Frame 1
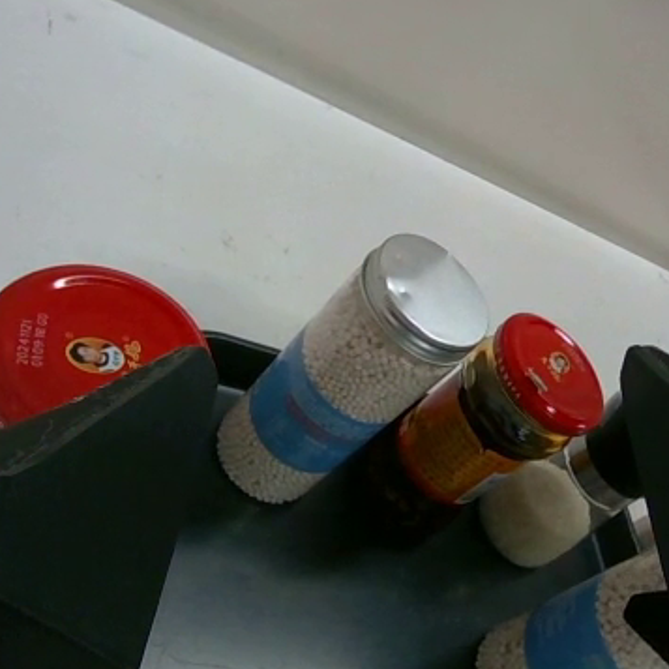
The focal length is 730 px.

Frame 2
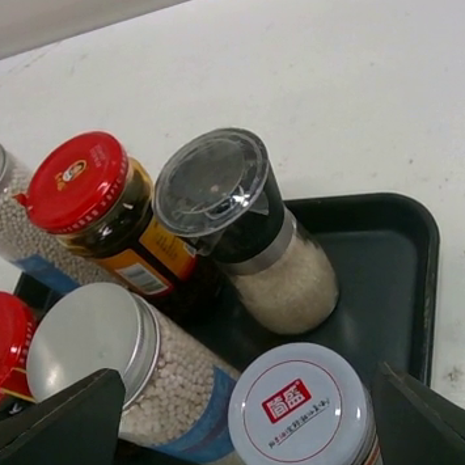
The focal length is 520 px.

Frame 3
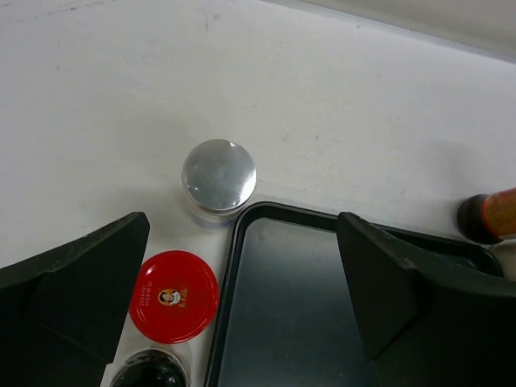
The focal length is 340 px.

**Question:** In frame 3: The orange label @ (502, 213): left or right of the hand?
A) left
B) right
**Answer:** B) right

